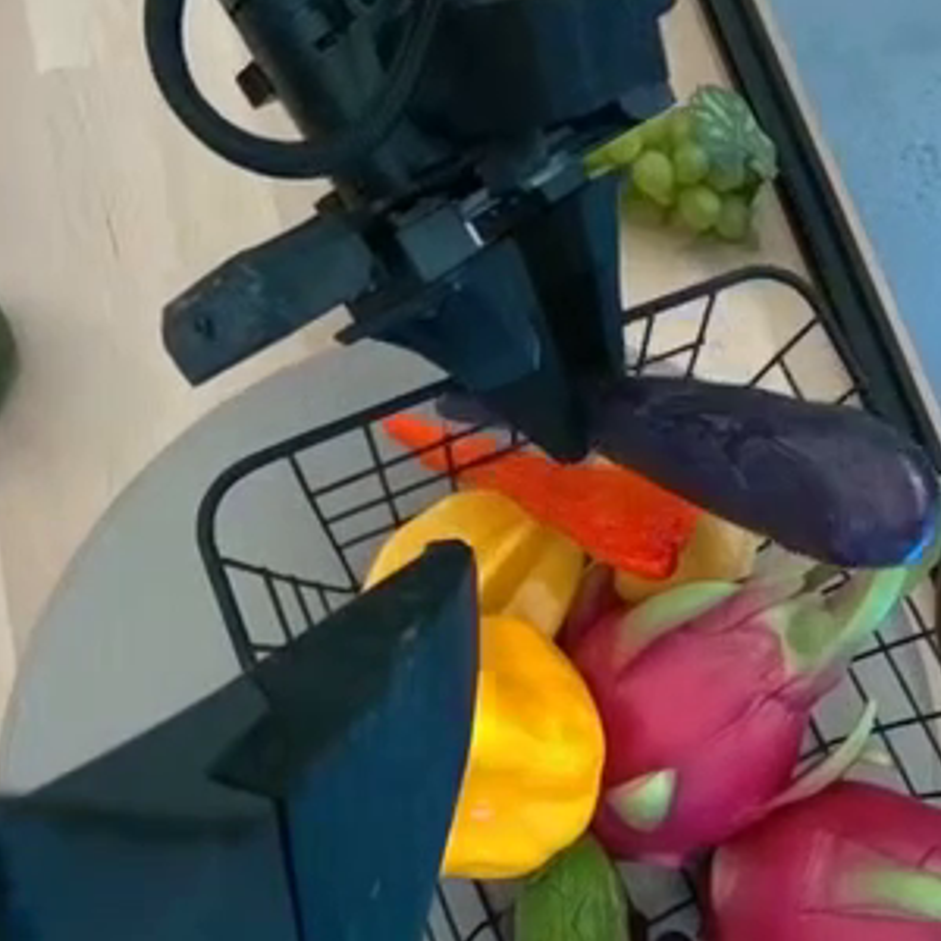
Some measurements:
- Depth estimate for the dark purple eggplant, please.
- around 23.6 centimeters
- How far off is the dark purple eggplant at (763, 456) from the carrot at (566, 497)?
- around 14.1 centimeters
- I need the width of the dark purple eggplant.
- around 3.4 centimeters
